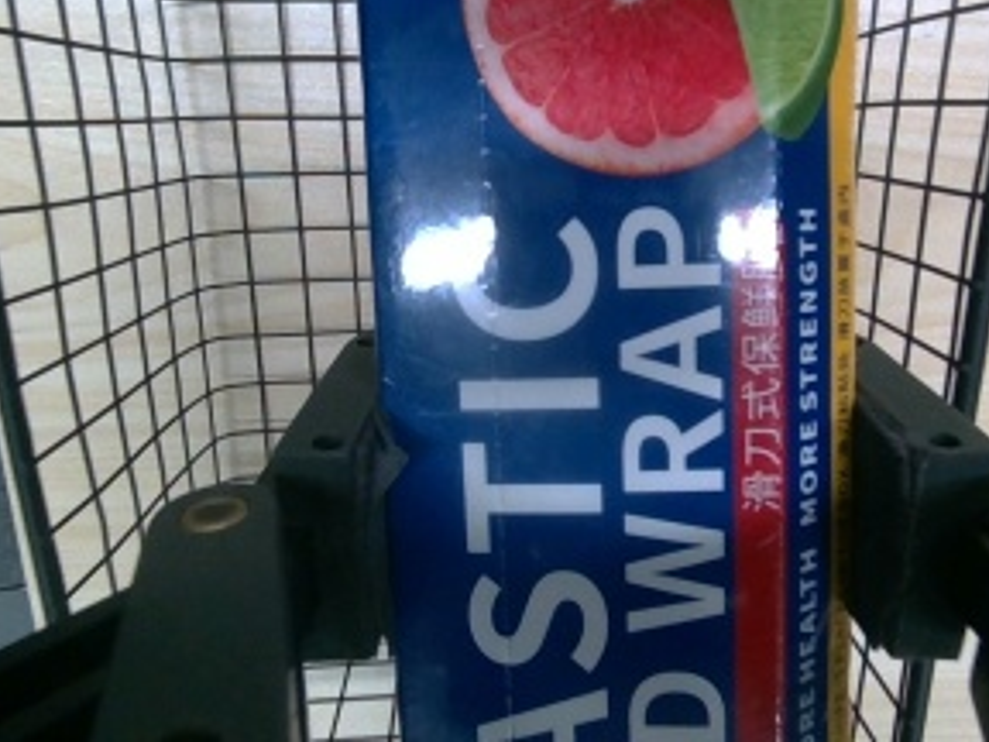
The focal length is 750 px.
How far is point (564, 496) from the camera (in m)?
0.074
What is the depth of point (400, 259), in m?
0.073
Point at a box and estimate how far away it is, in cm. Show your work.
Pixel: (609, 80)
Endpoints: (379, 329), (849, 329)
Span in pixels = 849 - 379 = 470 px
True span ≈ 4.7 cm
Depth = focal length · true span / span in pixels = 750 · 4.7 / 470 = 7.5 cm
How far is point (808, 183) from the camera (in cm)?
7.1
